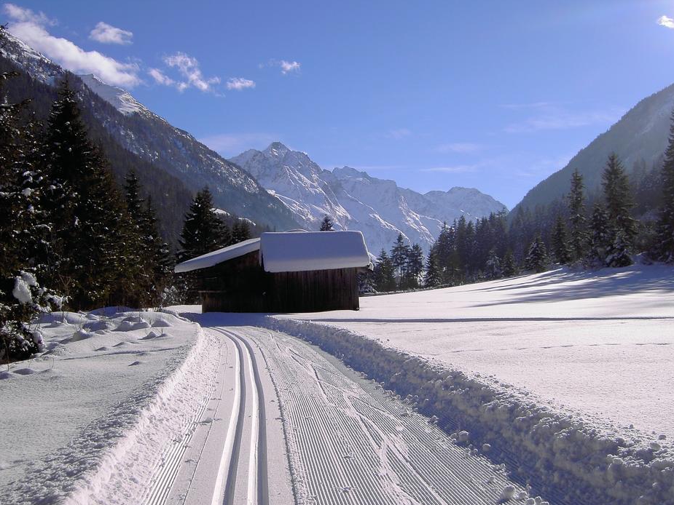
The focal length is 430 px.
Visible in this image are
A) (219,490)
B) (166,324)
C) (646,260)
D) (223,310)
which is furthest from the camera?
(646,260)

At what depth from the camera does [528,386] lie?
5.66 m

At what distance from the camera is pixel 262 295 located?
2622 cm

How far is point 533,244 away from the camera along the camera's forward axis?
63.4 m

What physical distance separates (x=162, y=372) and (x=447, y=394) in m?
4.14

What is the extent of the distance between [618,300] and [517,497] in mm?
20185

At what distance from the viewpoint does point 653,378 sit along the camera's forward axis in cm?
579

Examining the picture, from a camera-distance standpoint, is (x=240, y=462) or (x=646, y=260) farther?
(x=646, y=260)

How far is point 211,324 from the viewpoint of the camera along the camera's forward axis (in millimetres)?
20419

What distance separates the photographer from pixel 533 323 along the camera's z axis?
1355 centimetres

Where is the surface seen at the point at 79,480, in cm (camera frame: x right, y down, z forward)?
(-181, 160, 296)

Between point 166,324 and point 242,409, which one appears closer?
point 242,409

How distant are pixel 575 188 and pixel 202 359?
59010mm

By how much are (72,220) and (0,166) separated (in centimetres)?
1095

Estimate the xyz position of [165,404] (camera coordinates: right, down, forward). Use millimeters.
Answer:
(-2062, 1829, 5084)

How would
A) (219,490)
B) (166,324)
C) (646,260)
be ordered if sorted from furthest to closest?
(646,260) → (166,324) → (219,490)

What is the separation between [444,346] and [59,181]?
19.2 meters

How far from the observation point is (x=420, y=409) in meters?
5.67

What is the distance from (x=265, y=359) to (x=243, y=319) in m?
12.9

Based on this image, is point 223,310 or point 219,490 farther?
point 223,310

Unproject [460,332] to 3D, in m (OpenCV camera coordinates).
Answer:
(3.49, 2.26, 12.24)

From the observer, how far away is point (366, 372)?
807 cm

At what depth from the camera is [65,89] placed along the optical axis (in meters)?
21.4
